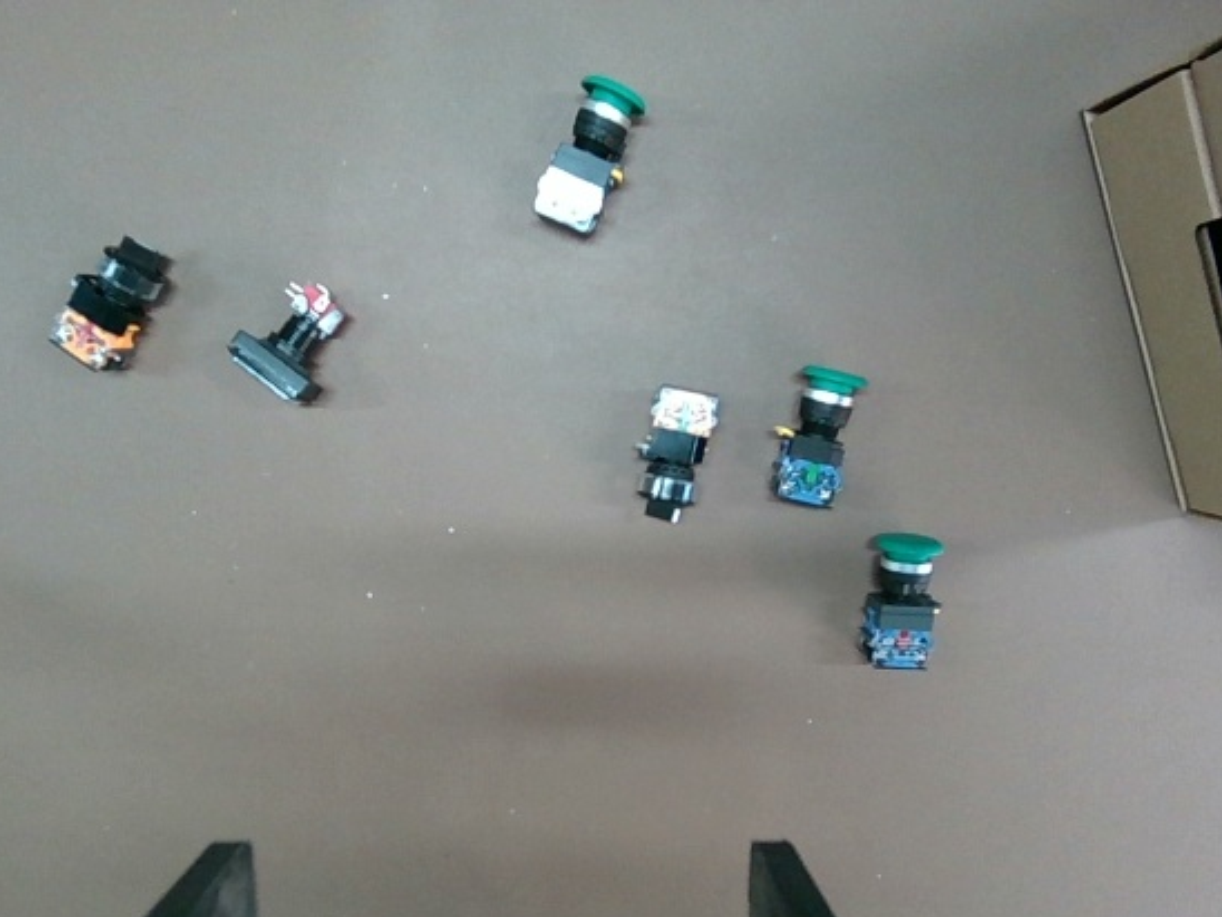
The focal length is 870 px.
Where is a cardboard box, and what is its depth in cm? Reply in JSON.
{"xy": [1180, 146], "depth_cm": 41.4}
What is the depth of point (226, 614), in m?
0.55
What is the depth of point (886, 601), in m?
0.50
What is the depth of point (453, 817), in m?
0.57
